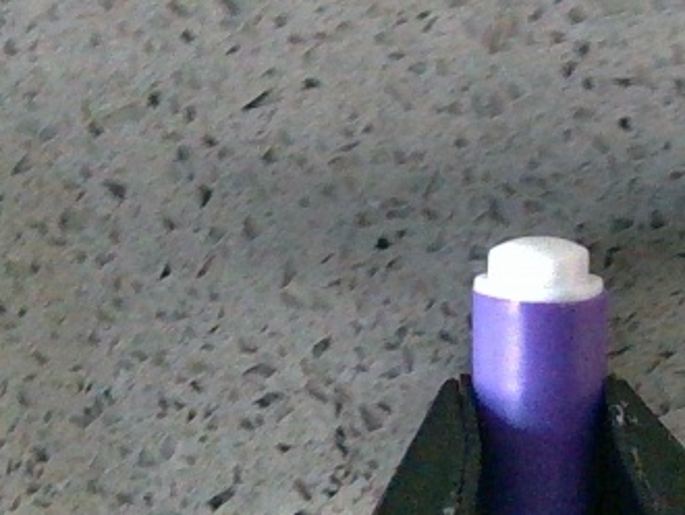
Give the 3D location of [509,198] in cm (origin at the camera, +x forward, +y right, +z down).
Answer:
(10.2, 2.1, -0.7)

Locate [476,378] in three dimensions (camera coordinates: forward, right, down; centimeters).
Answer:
(9.4, 1.5, 1.4)

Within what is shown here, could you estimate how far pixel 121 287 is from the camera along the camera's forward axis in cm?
11.2

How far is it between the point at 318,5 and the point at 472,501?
6.3cm

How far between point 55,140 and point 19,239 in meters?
0.014

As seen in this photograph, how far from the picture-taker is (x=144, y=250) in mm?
111

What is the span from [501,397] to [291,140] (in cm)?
4.2

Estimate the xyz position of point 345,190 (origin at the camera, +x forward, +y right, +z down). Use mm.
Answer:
(106, 1, -9)

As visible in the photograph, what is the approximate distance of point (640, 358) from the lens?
102 millimetres

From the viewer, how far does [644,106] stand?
9.8 cm

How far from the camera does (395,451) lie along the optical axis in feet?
0.355

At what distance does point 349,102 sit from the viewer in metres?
0.105

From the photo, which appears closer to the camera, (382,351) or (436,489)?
(436,489)

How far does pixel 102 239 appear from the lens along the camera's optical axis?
11.2cm

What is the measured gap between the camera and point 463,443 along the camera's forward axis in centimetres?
8.5

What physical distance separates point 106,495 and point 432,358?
0.156ft

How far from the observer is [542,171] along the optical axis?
10.1 centimetres

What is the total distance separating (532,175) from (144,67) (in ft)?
0.167

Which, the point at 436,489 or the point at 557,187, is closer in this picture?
the point at 436,489

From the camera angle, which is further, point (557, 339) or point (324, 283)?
point (324, 283)
